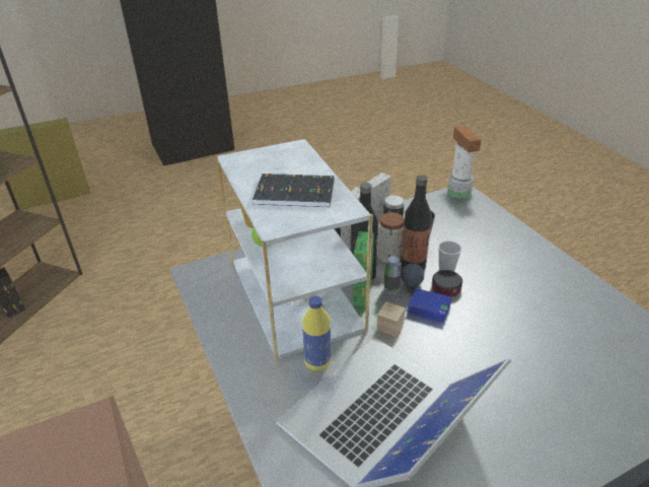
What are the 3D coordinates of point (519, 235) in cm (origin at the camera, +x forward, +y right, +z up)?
(175.7, 62.5, 2.4)

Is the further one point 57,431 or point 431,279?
point 431,279

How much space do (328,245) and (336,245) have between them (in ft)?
0.069

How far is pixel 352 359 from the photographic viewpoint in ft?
4.399

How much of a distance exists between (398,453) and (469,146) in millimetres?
1075

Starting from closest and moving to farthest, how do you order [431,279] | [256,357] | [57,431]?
[57,431] → [256,357] → [431,279]

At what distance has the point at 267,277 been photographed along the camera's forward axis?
3.935 ft

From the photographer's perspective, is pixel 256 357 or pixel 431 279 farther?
pixel 431 279

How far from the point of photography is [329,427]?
1.187 meters

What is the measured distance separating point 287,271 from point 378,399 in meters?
0.367

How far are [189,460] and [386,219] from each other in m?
1.034

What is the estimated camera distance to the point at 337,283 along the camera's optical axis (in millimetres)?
1302

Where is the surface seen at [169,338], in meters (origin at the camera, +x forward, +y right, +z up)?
(2.285, -0.636, -0.390)

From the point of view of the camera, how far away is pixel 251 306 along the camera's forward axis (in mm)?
1516

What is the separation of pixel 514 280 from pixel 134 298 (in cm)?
166.9

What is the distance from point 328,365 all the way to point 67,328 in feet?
4.868

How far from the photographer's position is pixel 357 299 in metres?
1.495

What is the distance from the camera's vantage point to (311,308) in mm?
1242

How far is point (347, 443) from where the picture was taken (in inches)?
45.46

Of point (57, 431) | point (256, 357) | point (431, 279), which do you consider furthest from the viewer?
point (431, 279)

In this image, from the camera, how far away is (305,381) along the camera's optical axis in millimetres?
1304

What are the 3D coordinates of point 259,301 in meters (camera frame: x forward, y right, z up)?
(1.514, -0.179, -0.160)

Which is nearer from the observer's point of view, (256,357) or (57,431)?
(57,431)
